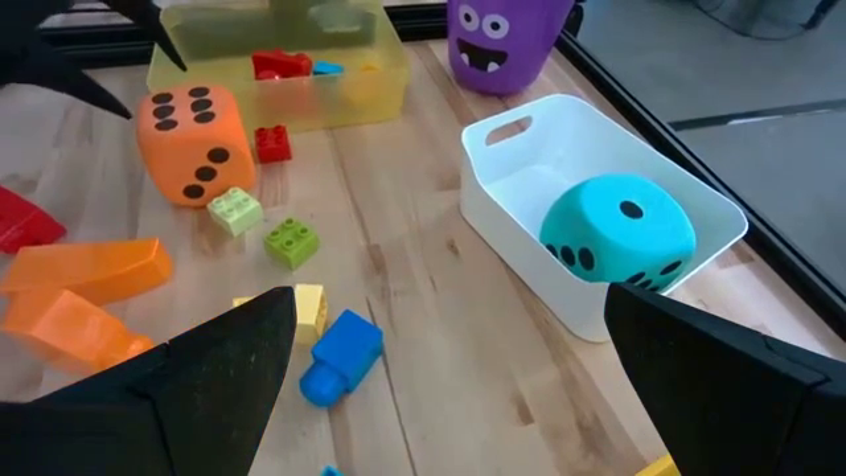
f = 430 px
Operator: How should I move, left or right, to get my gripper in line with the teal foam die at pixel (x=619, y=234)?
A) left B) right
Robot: B) right
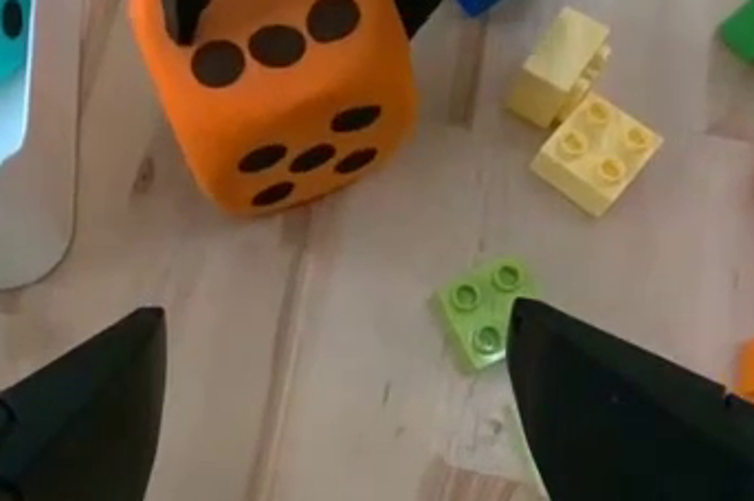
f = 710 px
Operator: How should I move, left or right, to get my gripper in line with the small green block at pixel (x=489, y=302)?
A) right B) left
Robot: A) right
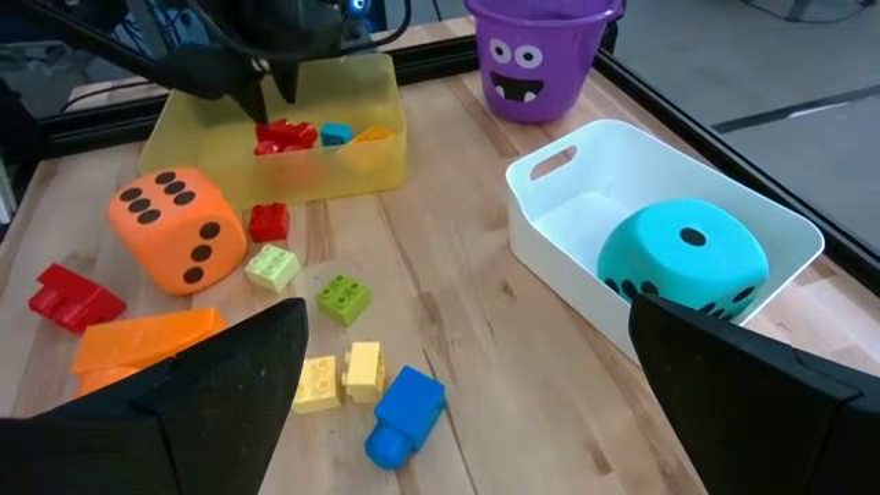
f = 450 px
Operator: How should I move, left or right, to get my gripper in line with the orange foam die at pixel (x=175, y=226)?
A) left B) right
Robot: A) left
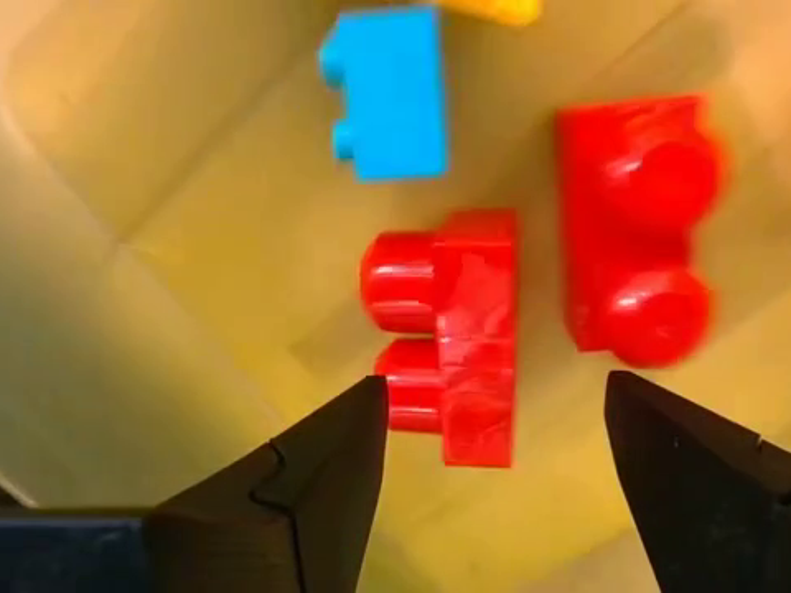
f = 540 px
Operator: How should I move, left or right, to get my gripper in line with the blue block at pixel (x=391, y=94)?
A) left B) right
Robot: A) left
